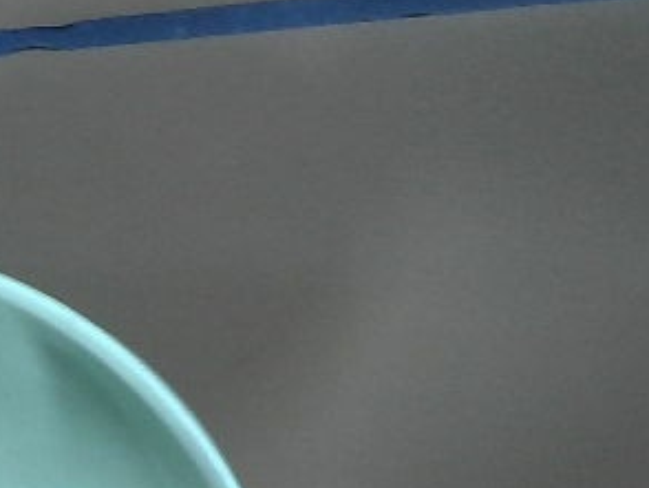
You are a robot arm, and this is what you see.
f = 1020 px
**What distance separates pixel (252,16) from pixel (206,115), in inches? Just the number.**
1.4

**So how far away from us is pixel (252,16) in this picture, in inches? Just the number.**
12.9

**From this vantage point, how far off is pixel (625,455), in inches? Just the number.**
12.0

